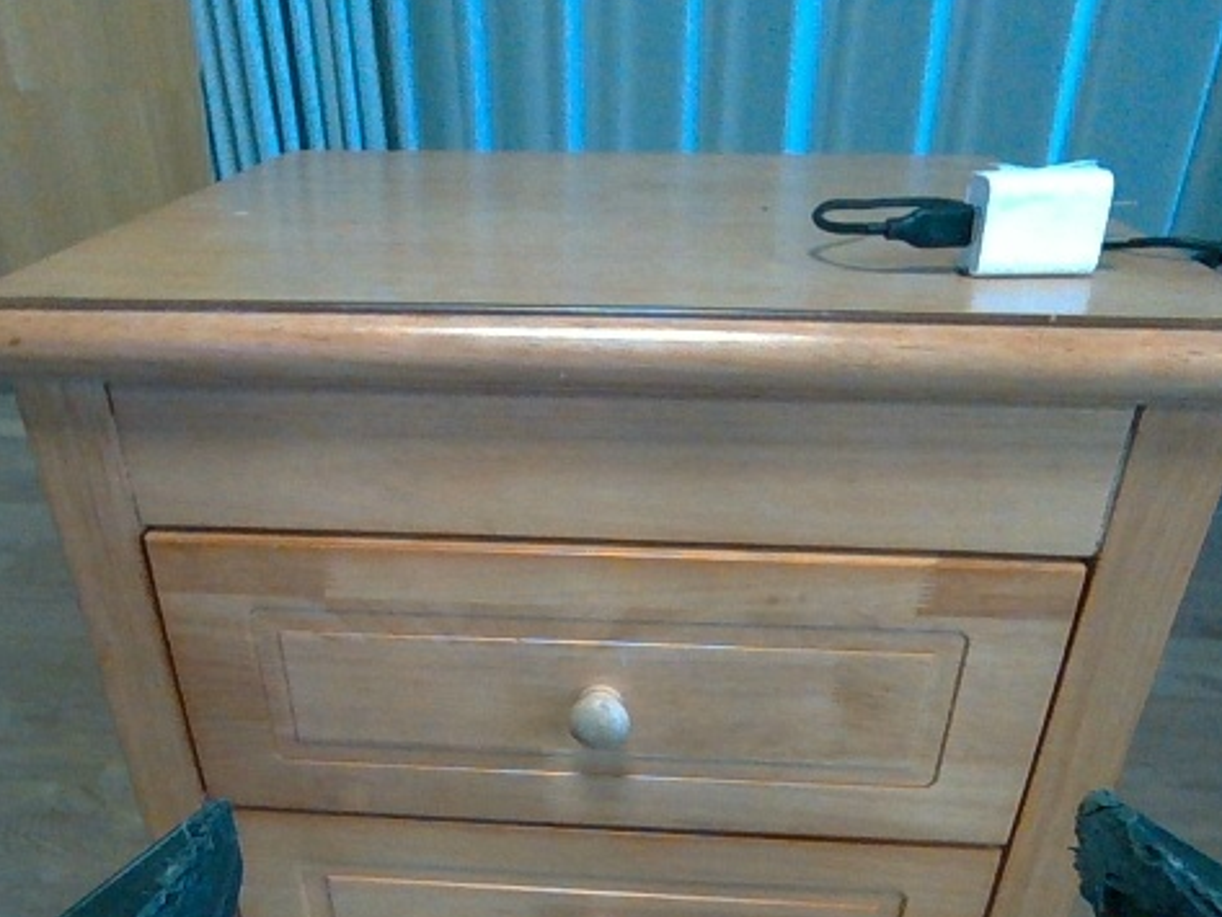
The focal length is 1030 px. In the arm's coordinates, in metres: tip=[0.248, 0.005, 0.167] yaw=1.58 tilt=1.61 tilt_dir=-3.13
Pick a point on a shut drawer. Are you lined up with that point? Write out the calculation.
Shut drawer: pixel (611, 690)
Going straight down, the gripper lands: below the picture
Offset right in the picture ≈ 0.008 m
Offset up in the picture ≈ 0.286 m
Picture right, in the arm's axes = (cos(yaw), sin(yaw)) = (cos(1.58), sin(1.58)) = (-0.009, 1.000)
Picture up, in the arm's axes = (-sin(yaw), cos(yaw)) = (-1.000, -0.009)
Move = offset right · picture right + offset up · picture up = 0.008 · (-0.009, 1.000) + 0.286 · (-1.000, -0.009) = (-0.286, 0.005) m
Target = tip + move = (0.248, 0.005) + (-0.286, 0.005) = (-0.038, 0.010) m
Length of the move = √((-0.286)² + 0.005²) = 0.286 m
Lined up (within 0.02 m)? 0.286 ≥ 0.02, so no
